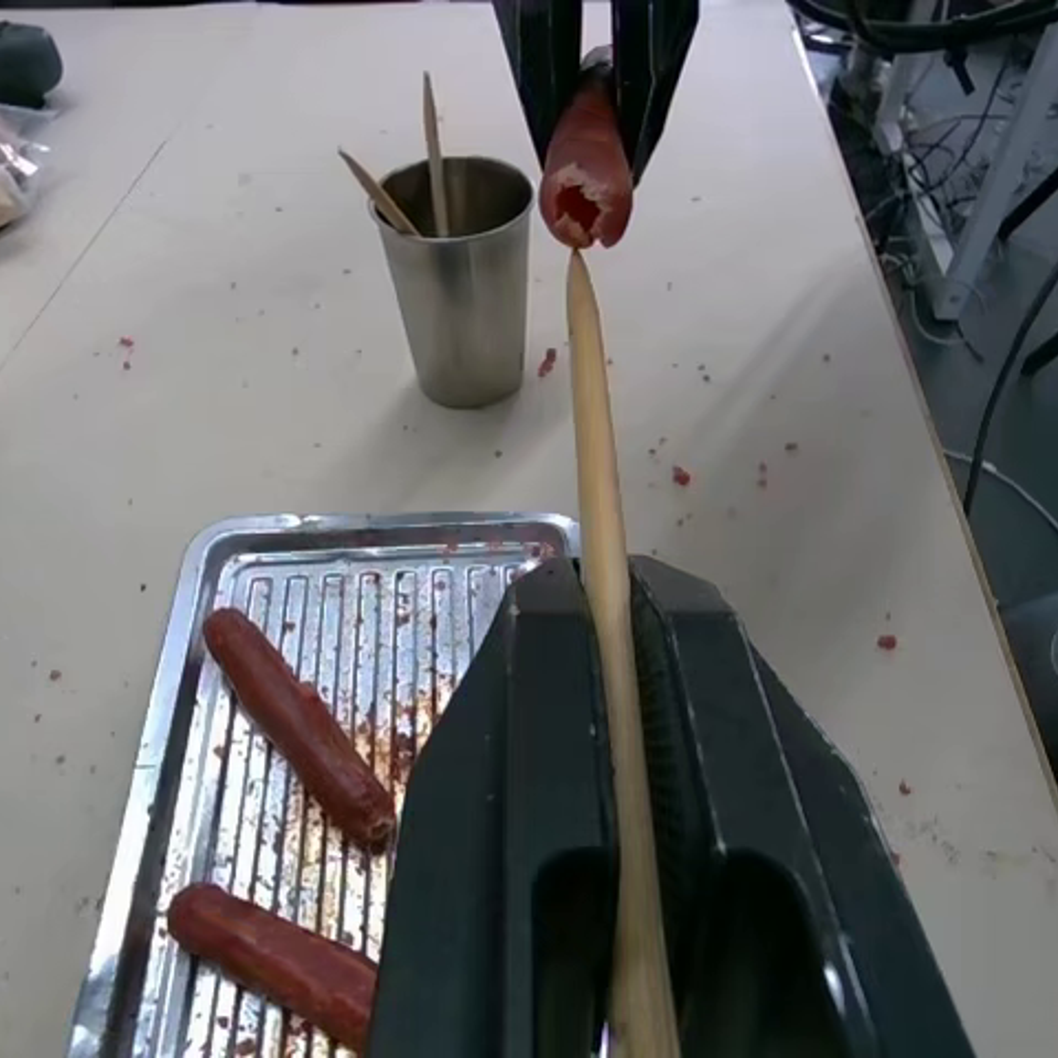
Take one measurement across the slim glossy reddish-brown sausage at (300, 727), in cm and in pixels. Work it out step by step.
Physical size ≈ 1.7 cm
Edge pixels: (276, 746), (327, 707)
Size in pixels = √((327 - 276)² + (746 - 707)²) = 64 px
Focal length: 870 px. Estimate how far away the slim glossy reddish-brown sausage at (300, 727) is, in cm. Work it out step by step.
Distance = focal length · physical size / size in pixels = 870 · 1.7 / 64 = 23.1 cm
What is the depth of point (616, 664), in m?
0.081
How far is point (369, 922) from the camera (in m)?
0.217
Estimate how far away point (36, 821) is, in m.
0.243
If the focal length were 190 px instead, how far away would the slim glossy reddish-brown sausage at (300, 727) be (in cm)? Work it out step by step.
Distance = focal length · physical size / size in pixels = 190 · 1.7 / 64 = 5.0 cm
